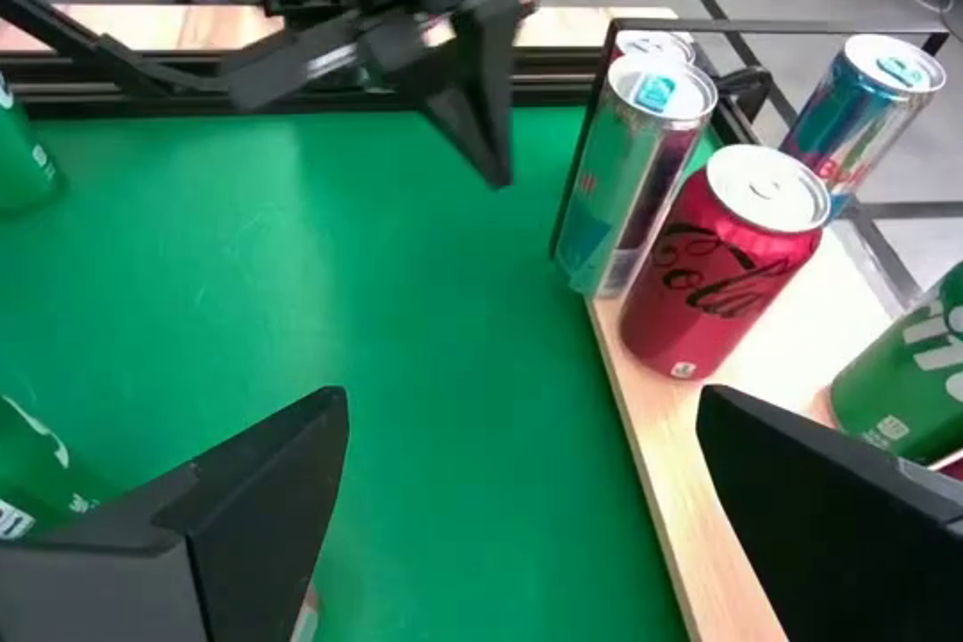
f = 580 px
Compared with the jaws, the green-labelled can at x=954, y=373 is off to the right.
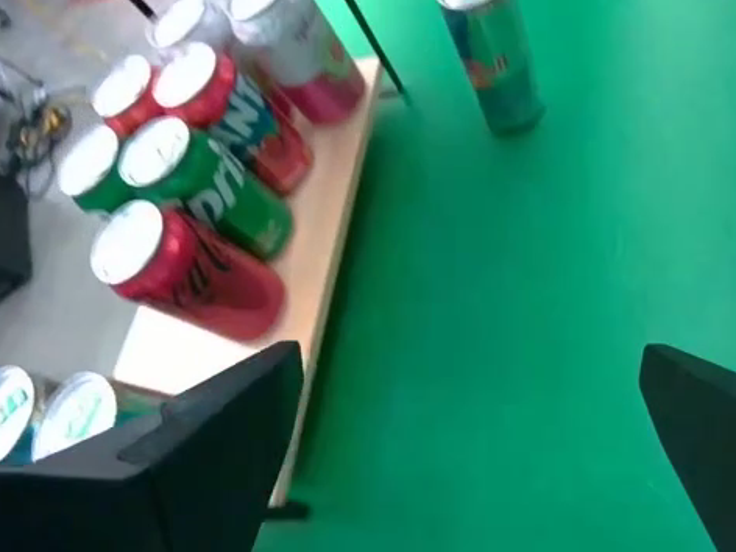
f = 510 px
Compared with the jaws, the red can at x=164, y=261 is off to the left.
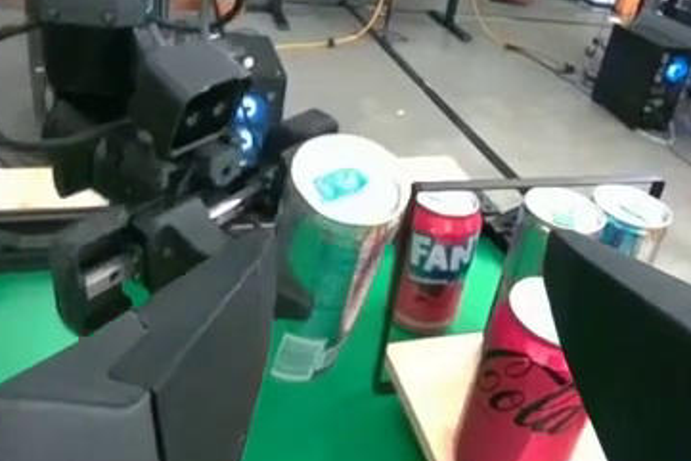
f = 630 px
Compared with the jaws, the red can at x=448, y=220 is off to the right.
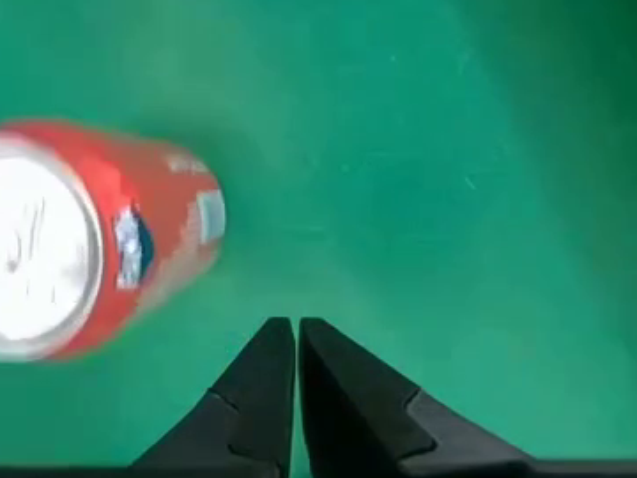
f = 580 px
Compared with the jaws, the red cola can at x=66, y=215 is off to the left.
